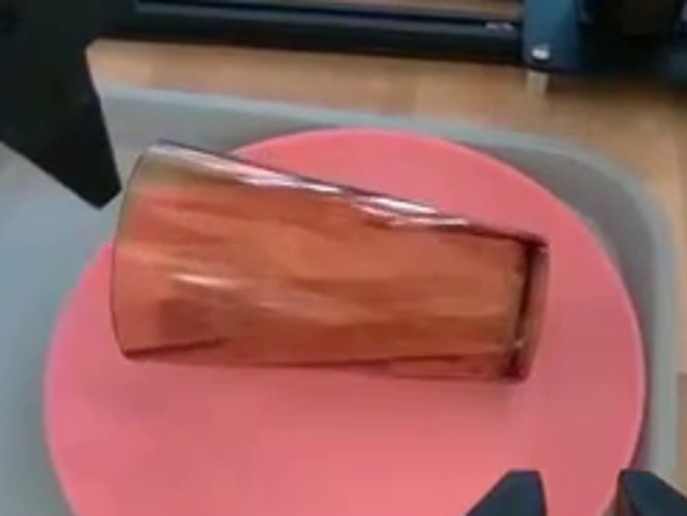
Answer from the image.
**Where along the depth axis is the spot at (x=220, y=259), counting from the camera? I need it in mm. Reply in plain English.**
Along the camera's viewing axis, the spot at (x=220, y=259) is 354mm out.

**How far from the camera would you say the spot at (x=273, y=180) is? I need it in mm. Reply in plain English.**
From the lens, the spot at (x=273, y=180) is about 370mm away.

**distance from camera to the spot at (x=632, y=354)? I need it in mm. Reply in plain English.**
In camera coordinates, the spot at (x=632, y=354) has a depth of 382mm.

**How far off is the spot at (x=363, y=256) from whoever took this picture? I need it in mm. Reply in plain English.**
Looking through the camera, the spot at (x=363, y=256) is about 360mm away.

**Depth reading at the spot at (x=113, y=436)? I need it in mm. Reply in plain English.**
The spot at (x=113, y=436) sits 379mm from the camera.

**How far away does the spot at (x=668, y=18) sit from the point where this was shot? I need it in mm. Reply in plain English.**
In this image, the depth of the spot at (x=668, y=18) is roughly 482mm.

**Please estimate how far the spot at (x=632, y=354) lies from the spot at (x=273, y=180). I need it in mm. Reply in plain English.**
The real-world distance between the spot at (x=632, y=354) and the spot at (x=273, y=180) is approximately 168mm.

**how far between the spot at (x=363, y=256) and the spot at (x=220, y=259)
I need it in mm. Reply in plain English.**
From the spot at (x=363, y=256) to the spot at (x=220, y=259) it is 54mm.

